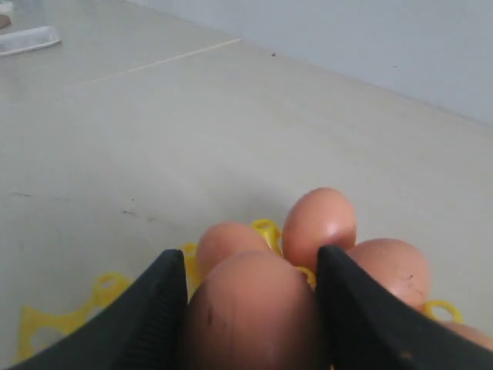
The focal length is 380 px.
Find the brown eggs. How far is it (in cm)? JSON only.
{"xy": [319, 220], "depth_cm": 21.5}
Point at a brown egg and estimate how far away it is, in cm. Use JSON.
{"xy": [250, 316], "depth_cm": 9.0}
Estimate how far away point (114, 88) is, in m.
0.58
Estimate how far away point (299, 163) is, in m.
0.37
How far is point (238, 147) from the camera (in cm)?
40.6
